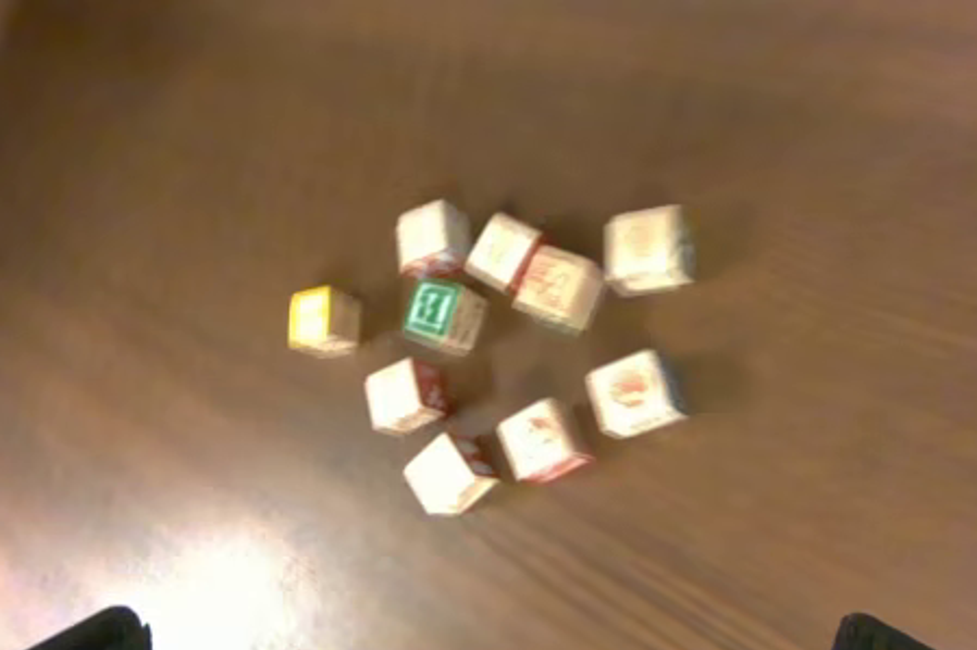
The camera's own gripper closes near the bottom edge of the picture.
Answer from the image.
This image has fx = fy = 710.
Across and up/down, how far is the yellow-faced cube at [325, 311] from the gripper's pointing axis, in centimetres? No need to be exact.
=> left: 10, then down: 6
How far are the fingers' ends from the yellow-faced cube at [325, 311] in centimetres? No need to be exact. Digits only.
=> 35
